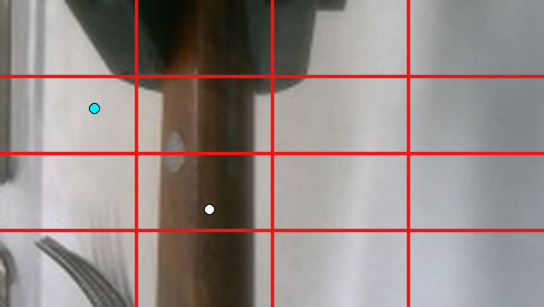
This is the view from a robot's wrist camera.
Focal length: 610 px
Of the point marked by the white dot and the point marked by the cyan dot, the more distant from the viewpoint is the point marked by the cyan dot.
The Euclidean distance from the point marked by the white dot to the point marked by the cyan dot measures 16.2cm.
